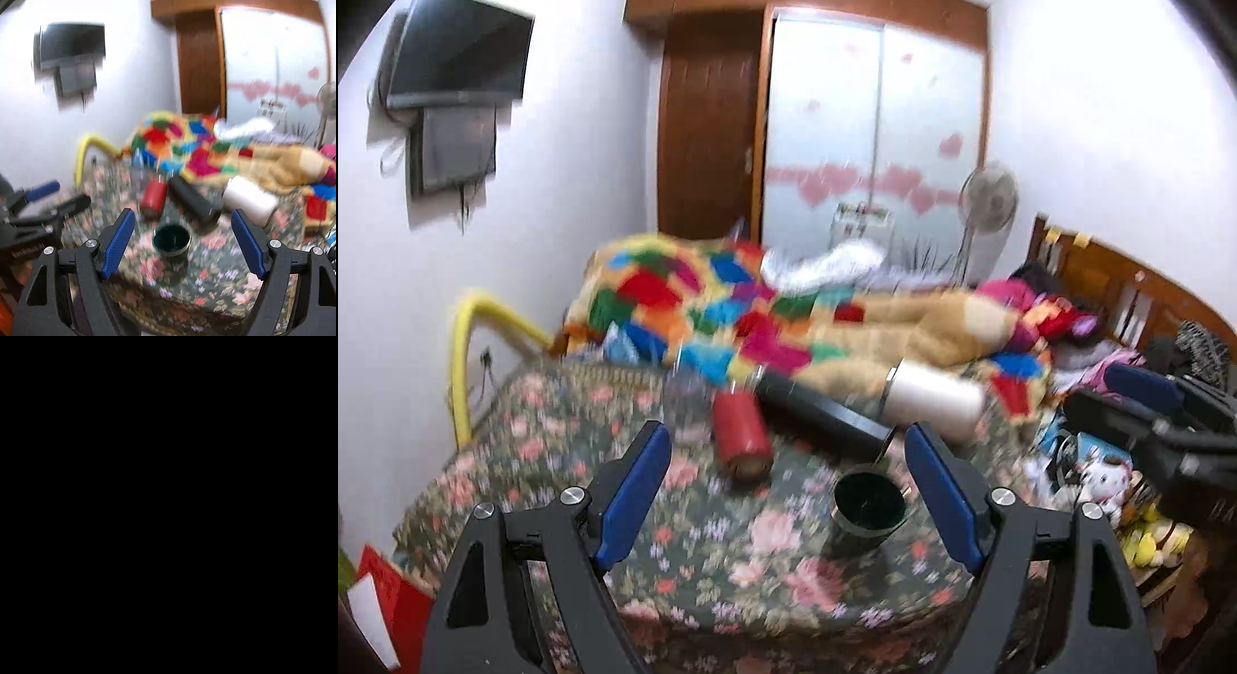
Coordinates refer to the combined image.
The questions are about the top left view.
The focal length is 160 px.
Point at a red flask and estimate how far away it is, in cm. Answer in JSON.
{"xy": [153, 197], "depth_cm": 42.0}
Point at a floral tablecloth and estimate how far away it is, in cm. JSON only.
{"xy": [212, 279], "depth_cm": 27.1}
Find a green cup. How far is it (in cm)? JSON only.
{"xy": [171, 239], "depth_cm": 31.4}
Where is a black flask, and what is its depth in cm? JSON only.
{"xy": [194, 203], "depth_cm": 38.6}
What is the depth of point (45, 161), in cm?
95.3
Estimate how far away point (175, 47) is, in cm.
230.5
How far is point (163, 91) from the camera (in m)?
2.428
